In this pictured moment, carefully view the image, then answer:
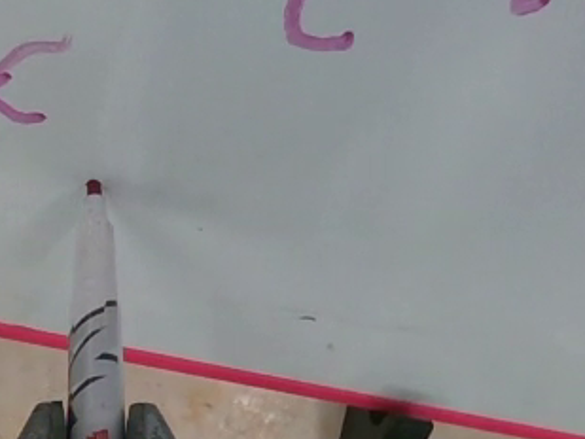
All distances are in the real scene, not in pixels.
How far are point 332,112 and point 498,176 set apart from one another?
0.126ft

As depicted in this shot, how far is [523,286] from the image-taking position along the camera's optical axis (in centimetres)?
20.4

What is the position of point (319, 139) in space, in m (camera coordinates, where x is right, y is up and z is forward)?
(0.004, 0.015, 0.168)

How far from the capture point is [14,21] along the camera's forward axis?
14.3 cm

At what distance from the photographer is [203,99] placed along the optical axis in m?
0.159

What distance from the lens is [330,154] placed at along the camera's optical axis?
17.1cm

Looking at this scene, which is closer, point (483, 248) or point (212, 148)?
point (212, 148)

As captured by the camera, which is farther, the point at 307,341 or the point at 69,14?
the point at 307,341

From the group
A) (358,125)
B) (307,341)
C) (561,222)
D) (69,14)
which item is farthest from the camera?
(307,341)

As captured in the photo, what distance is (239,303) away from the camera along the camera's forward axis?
20.8 cm

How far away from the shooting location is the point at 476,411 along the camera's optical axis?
0.247 meters

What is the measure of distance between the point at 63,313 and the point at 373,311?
7.9cm

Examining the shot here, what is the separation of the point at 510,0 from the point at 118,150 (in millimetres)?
76

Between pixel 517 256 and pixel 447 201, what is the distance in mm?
26

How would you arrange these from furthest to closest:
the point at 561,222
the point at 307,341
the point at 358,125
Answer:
the point at 307,341 > the point at 561,222 > the point at 358,125

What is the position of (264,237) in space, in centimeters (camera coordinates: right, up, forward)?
(-0.7, -0.4, 19.0)

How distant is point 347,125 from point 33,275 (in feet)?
0.280

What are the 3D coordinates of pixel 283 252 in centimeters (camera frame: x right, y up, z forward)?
(-0.3, -0.8, 19.4)

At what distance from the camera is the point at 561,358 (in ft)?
0.742

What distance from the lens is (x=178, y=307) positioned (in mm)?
209

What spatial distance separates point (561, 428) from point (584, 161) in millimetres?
108

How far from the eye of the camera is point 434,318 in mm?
214
